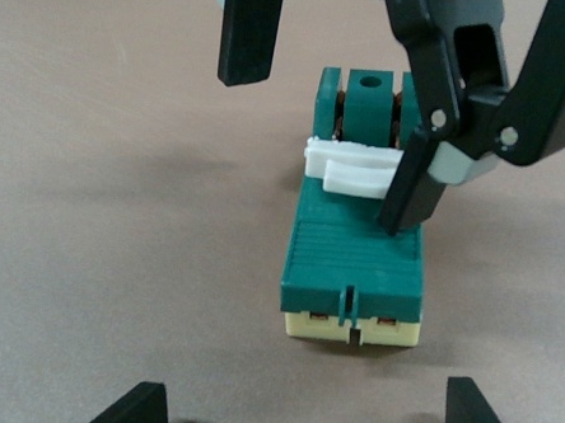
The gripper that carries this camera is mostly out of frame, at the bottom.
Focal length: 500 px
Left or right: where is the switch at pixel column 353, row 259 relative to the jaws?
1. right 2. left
1

